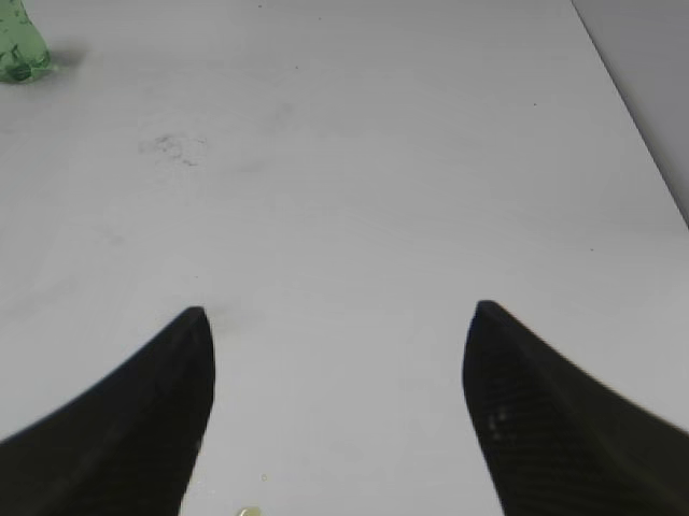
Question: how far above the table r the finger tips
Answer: To bring its tips level with the table, the hand must descend 8.5 inches.

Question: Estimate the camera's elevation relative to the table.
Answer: The lens's height over the table is 12.9 inches.

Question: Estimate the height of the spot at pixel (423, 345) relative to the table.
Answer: Measured up from the table, the spot at pixel (423, 345) is at 0.0 inches.

